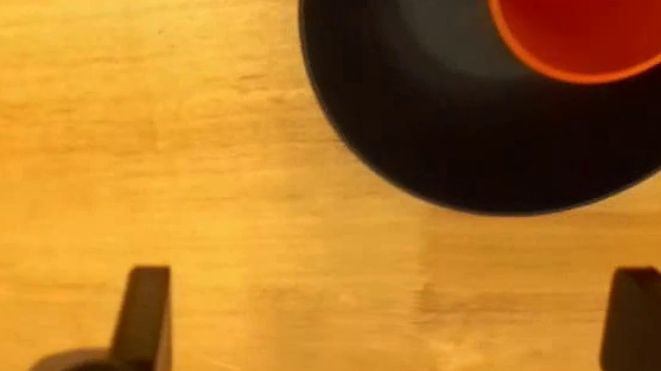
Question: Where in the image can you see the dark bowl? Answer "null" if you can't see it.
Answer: 478,147

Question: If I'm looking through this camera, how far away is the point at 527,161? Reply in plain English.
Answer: 39.3 cm from the camera.

